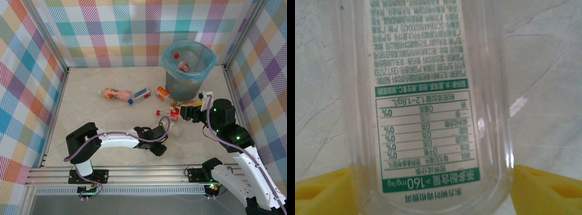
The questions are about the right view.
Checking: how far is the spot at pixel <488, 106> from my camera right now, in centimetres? ~11.0 centimetres
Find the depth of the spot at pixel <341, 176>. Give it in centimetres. ~7.6 centimetres
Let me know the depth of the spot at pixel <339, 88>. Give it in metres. ~0.103 metres
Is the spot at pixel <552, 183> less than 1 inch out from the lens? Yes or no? no
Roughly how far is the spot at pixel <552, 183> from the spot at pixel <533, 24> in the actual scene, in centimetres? ~9.2 centimetres
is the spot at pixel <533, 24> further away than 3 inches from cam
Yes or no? yes
